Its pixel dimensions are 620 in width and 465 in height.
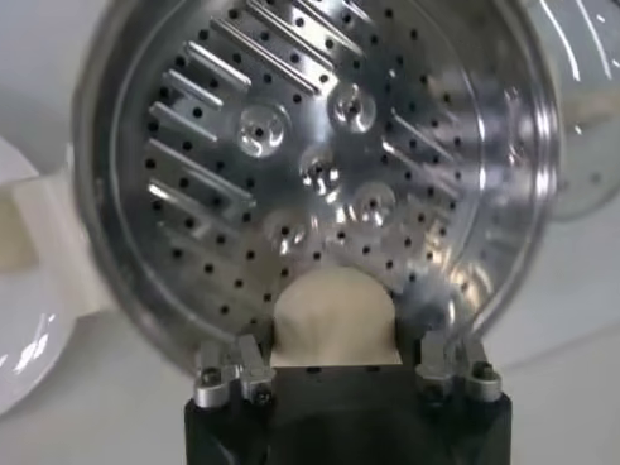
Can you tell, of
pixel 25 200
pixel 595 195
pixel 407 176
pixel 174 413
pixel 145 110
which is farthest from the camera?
pixel 595 195

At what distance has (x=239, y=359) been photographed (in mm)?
169

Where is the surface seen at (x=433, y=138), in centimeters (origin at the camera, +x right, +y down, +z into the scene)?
(10.1, -7.7, 33.8)

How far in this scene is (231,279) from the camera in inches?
12.30

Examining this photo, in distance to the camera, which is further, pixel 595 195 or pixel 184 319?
pixel 595 195

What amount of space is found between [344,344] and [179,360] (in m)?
0.093

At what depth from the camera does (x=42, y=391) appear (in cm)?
43.0

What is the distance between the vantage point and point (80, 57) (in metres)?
0.394

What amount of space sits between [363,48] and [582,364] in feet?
1.934

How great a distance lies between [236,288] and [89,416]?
0.890ft

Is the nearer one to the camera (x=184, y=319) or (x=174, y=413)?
(x=184, y=319)

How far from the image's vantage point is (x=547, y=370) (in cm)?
59.5

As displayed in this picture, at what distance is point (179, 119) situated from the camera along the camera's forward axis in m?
0.286

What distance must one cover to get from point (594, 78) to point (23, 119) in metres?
0.662

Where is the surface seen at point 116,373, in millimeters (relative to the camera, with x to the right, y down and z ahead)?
(-206, 150, 445)

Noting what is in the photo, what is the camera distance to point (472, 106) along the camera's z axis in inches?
13.19

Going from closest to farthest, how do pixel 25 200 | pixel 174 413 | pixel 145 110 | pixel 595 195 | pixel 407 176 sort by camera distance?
pixel 25 200 → pixel 145 110 → pixel 407 176 → pixel 174 413 → pixel 595 195

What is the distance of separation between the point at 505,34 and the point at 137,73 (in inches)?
9.64

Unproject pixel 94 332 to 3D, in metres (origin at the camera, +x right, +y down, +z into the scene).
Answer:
(-0.223, 0.104, 0.434)

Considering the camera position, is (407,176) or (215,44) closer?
(215,44)

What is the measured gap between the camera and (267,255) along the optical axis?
315mm

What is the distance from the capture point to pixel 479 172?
0.347 m

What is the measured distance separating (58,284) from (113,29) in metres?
0.141
